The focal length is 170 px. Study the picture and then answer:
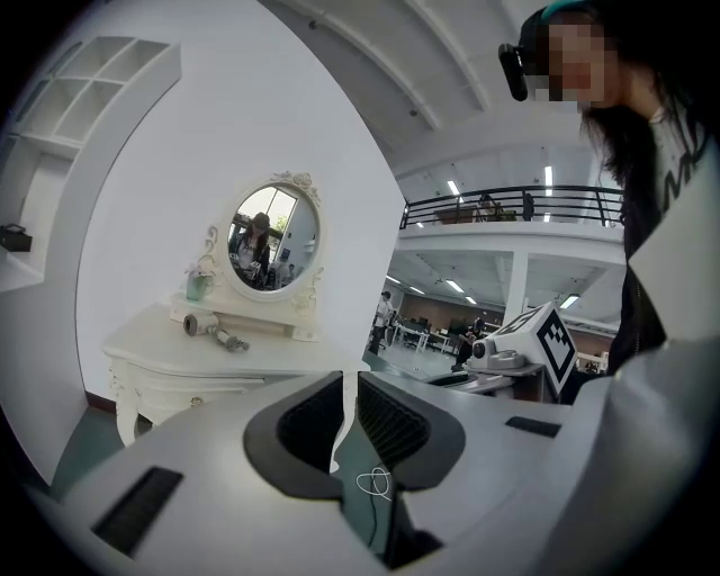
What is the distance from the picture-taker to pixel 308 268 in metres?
0.92

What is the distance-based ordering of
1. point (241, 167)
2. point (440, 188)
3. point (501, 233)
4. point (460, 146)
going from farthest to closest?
1. point (440, 188)
2. point (460, 146)
3. point (501, 233)
4. point (241, 167)

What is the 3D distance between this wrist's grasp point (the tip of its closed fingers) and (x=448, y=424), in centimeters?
6.6

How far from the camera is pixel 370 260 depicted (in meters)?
1.23

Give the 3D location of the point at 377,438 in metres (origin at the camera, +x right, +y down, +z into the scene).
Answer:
(0.012, 0.091, 0.082)

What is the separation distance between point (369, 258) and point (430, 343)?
6528 millimetres

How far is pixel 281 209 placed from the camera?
2.610 ft

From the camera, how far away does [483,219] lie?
2.69 meters

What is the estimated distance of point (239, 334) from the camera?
2.048 feet

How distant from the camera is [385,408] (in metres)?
0.08

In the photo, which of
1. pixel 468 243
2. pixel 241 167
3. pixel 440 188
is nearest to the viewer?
pixel 241 167

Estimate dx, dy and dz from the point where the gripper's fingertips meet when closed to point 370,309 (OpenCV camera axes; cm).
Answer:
(9.9, 12.0, 121.5)

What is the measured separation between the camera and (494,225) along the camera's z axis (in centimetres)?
208.2

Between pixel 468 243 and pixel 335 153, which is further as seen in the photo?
pixel 468 243

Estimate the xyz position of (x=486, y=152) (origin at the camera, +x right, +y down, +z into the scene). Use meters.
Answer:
(2.779, -2.919, 2.520)

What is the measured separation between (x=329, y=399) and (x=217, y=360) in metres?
0.51

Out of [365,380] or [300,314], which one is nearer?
[365,380]

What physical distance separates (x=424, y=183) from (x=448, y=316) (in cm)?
506.6

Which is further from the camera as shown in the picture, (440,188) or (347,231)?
(440,188)

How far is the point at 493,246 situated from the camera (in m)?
2.13

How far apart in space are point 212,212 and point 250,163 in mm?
292

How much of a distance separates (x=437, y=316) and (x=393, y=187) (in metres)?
6.50

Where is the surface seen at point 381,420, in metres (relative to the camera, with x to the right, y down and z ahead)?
(0.014, 0.074, 0.080)

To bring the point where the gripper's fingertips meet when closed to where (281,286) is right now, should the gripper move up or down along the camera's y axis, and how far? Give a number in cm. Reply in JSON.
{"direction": "up", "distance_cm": 6.2}

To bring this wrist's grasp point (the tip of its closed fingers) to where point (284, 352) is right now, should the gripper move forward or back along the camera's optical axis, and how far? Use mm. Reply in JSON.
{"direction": "forward", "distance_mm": 529}

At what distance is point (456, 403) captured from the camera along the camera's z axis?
0.204ft

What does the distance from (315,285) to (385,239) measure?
2.275 ft
